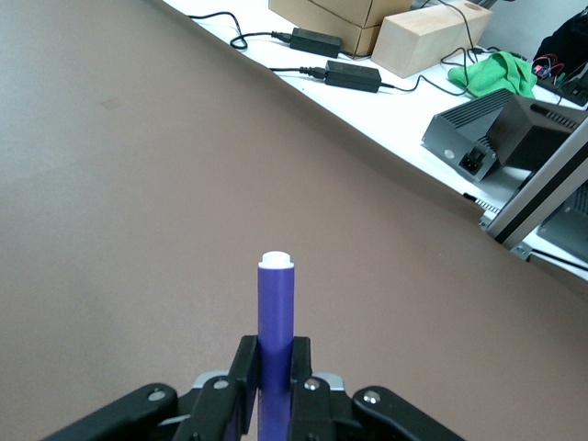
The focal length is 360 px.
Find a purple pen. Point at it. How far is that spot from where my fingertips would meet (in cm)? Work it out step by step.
Where the fingertips would meet: at (274, 359), depth ≈ 16.4 cm
Purple pen: at (274, 268), depth ≈ 14.8 cm
Ahead = object depth - fingertip depth = 14.8 - 16.4 = -1.6 cm
Right of the fingertips ≈ 0.1 cm
Down from the fingertips ≈ -4.4 cm
Total distance = √(ahead² + right² + down²) = √((-1.6)² + 0.1² + (-4.4)²) = 4.7 cm
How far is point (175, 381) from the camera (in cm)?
28.9
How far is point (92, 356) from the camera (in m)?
0.291
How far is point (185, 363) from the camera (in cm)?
30.0
